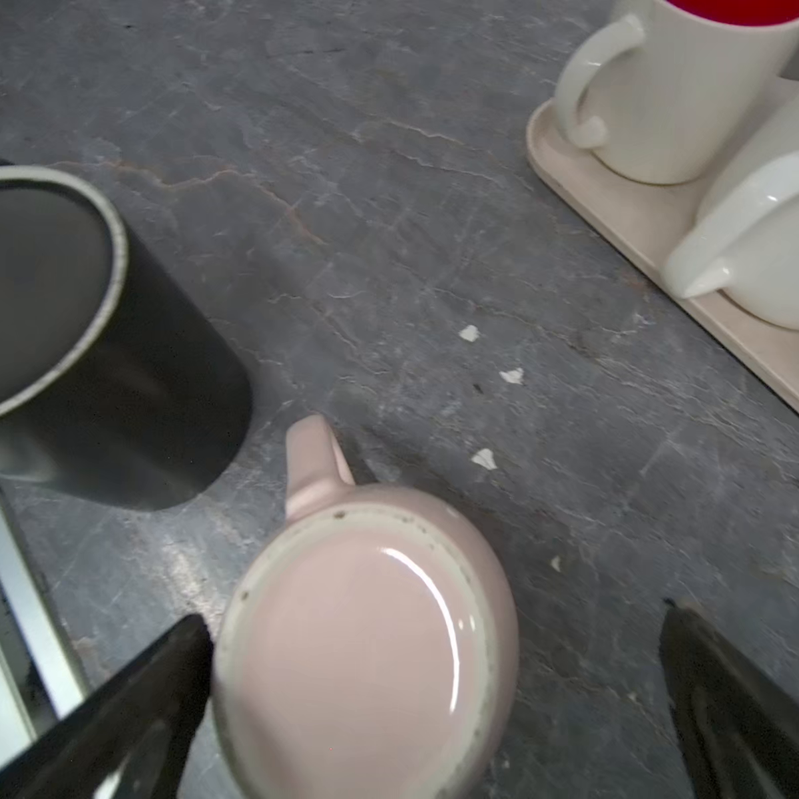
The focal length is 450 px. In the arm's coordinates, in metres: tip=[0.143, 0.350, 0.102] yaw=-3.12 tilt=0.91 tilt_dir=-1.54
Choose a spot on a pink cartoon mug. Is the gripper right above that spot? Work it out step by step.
Pink cartoon mug: at (363, 689)
Going straight down, the gripper lands at: (431, 641)
Gap right in the image ≈ -0.012 m
Gap up in the image ≈ -0.007 m
Image right, in the arm's axes = (cos(yaw), sin(yaw)) = (cos(-3.12), sin(-3.12)) = (-1.000, -0.022)
Image up, in the arm's axes = (-sin(yaw), cos(yaw)) = (0.022, -1.000)
Move = gap right × image right + gap up × image up = -0.012 × (-1.000, -0.022) + (-0.007) × (0.022, -1.000) = (0.012, 0.007) m
Goal = tip + move = (0.143, 0.350) + (0.012, 0.007) = (0.155, 0.357) m
Length of the move = √(0.012² + 0.007²) = 0.014 m
Lined up (within 0.02 m)? 0.014 < 0.02, so yes
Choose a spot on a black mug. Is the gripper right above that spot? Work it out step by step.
Black mug: at (3, 342)
Going straight down, the gripper lands at: (431, 641)
Gap right in the image ≈ -0.109 m
Gap up in the image ≈ 0.063 m
Image right, in the arm's axes = (cos(yaw), sin(yaw)) = (cos(-3.12), sin(-3.12)) = (-1.000, -0.022)
Image up, in the arm's axes = (-sin(yaw), cos(yaw)) = (0.022, -1.000)
Move = gap right × image right + gap up × image up = -0.109 × (-1.000, -0.022) + 0.063 × (0.022, -1.000) = (0.110, -0.061) m
Goal = tip + move = (0.143, 0.350) + (0.110, -0.061) = (0.253, 0.289) m
Length of the move = √(0.110² + (-0.061)²) = 0.126 m
Lined up (within 0.02 m)? 0.126 ≥ 0.02, so no
